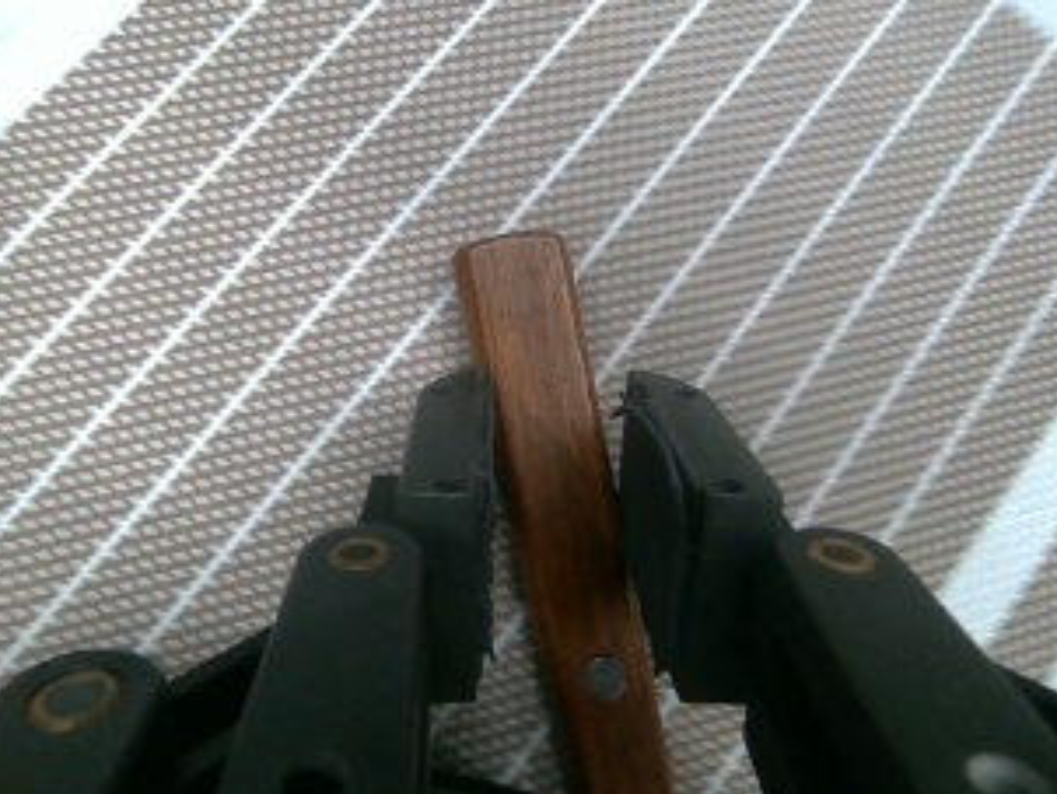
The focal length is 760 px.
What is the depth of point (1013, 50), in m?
0.131
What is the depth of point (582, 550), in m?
0.093
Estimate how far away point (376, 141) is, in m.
0.115
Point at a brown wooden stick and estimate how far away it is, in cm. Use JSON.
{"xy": [516, 278], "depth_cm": 9.5}
